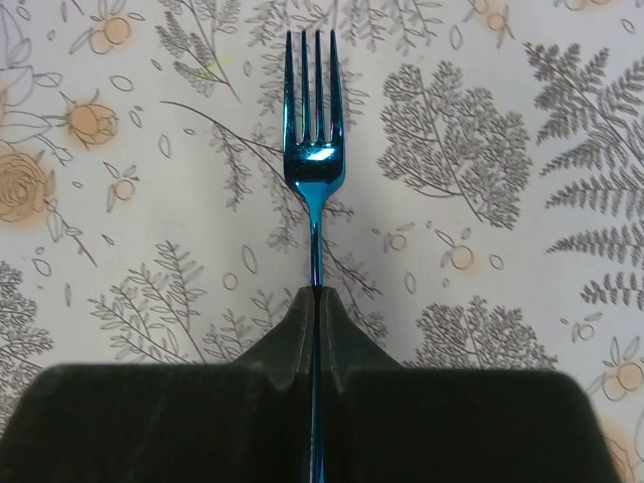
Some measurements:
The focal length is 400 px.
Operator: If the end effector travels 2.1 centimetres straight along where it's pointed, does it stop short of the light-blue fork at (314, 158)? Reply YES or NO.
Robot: YES
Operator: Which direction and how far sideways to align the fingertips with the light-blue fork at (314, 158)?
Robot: left 0.2 centimetres
